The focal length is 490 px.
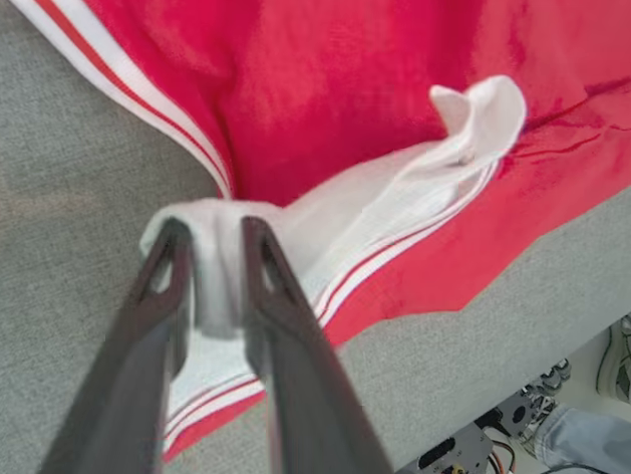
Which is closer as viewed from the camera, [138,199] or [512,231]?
[138,199]

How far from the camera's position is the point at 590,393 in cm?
131.3

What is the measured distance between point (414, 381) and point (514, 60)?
0.517 ft

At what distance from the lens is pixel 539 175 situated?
253 mm

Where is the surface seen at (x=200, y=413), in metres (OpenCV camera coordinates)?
(-0.042, 0.064, 0.178)

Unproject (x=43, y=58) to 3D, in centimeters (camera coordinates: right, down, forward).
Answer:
(-7.8, -5.2, 12.6)

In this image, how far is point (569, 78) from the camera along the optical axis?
0.240 m

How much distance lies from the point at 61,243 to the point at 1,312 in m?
0.029

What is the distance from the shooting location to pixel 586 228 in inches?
12.42

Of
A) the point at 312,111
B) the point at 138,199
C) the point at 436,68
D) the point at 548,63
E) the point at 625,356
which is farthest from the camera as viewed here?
the point at 625,356

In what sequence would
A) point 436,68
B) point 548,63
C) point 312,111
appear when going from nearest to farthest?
point 312,111 < point 436,68 < point 548,63

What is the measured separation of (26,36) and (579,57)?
0.781 ft

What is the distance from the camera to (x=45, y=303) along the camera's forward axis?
14.4 centimetres

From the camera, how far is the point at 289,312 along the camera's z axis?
83 millimetres

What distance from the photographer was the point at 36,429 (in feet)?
0.508

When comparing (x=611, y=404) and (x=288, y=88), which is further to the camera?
(x=611, y=404)

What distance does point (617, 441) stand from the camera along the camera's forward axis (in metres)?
0.974

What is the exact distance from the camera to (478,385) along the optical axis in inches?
12.10

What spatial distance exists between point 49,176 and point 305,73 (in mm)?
93

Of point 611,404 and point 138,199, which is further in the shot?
point 611,404

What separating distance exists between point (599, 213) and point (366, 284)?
0.178 m

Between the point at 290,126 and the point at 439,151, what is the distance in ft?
0.181

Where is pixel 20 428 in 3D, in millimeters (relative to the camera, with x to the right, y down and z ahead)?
(-99, 66, 151)
